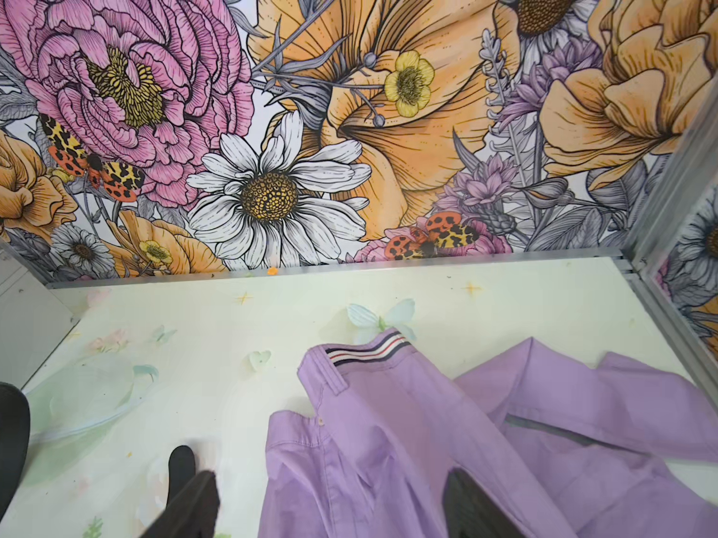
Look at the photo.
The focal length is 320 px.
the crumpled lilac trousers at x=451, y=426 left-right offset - right by 10.2 centimeters
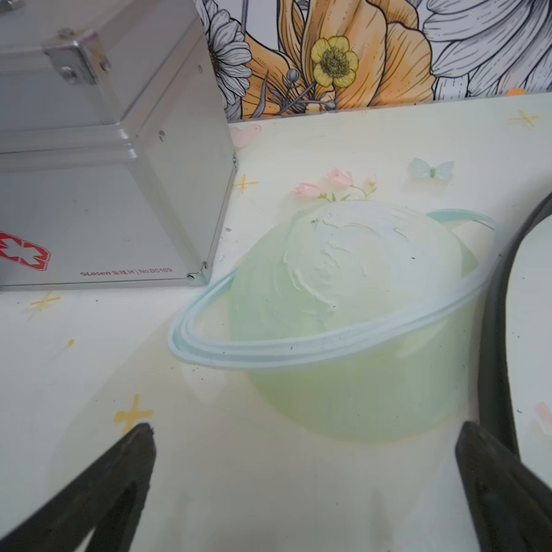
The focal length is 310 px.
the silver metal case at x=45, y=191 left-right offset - left by 14.3 centimeters
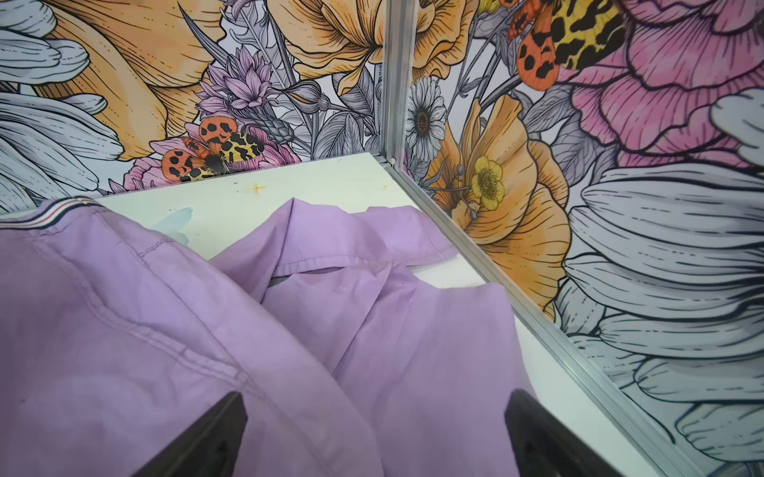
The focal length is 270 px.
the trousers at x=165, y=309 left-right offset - left by 11.6 centimeters
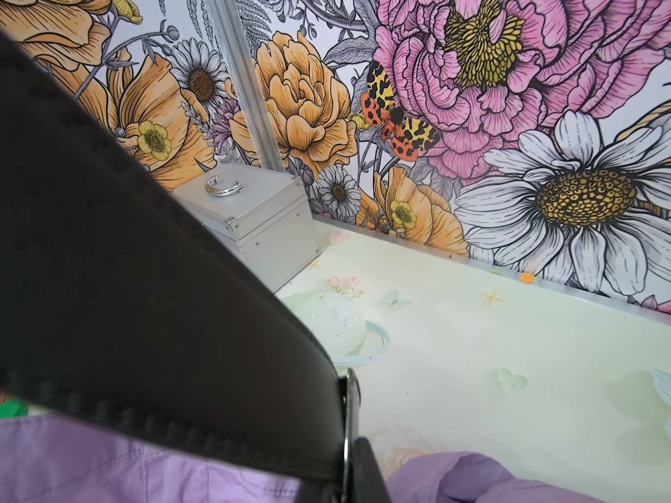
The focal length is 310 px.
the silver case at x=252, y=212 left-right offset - left by 14.6 centimeters
